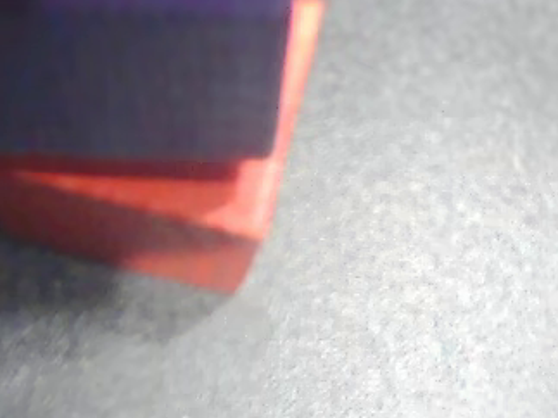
Prompt: Estimate the distance from the camera to the surface at x=491, y=380.
A: 102 mm B: 451 mm C: 214 mm
Response: A

Prompt: Depth reading at the surface at x=541, y=370?
A: 154 mm B: 103 mm
Response: B

Prompt: What's nearer the camera in this picture, the surface at x=87, y=386 or the surface at x=551, y=78?
A: the surface at x=551, y=78 B: the surface at x=87, y=386
Response: B

Prompt: If I'm looking through this camera, how far away is the surface at x=451, y=221?
A: 106 mm B: 40 mm C: 65 mm
Response: A

Prompt: is the surface at x=311, y=365 closer than 200 mm to the camera
A: No B: Yes
Response: B

Prompt: From this vantage point, how far off is the surface at x=92, y=410?
A: 171 mm B: 312 mm C: 93 mm
Response: C

